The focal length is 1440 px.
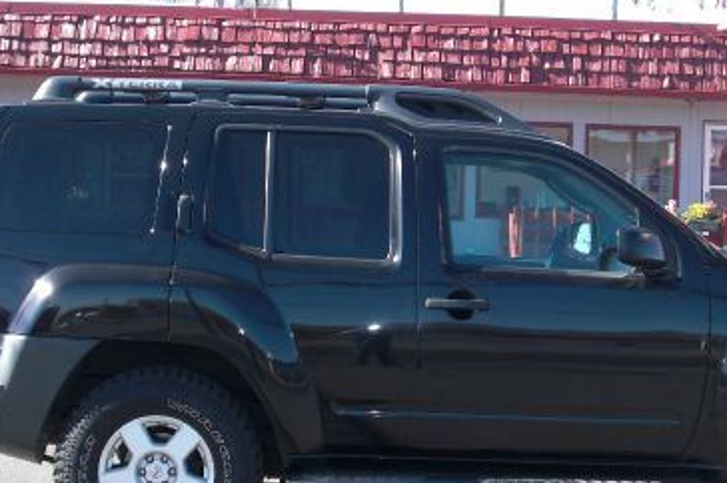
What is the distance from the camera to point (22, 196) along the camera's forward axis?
6388mm

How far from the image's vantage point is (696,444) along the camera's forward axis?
6167 mm

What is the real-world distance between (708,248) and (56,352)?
286 cm

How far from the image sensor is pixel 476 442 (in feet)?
20.4

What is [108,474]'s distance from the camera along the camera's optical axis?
623cm

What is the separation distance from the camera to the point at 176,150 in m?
6.42

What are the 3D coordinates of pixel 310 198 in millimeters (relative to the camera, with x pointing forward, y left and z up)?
(6379, 233, 190)

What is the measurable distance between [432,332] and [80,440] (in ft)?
5.10

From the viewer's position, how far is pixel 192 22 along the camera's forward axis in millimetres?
17368

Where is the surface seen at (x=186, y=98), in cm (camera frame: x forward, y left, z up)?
(661, 80, 65)

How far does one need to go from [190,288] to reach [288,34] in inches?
447

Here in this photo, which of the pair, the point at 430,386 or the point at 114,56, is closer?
the point at 430,386

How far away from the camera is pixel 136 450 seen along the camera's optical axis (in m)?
6.22

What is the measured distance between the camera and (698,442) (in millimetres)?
6162

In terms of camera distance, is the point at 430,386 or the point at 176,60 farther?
the point at 176,60

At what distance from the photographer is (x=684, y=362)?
6119 millimetres

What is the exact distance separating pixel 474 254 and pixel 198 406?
1351 millimetres

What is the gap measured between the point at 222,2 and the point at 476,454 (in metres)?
17.3

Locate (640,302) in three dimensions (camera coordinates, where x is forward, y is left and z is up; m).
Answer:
(6.15, -1.19, -0.26)

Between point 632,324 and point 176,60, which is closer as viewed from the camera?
point 632,324

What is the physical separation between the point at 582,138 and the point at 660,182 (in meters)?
1.13
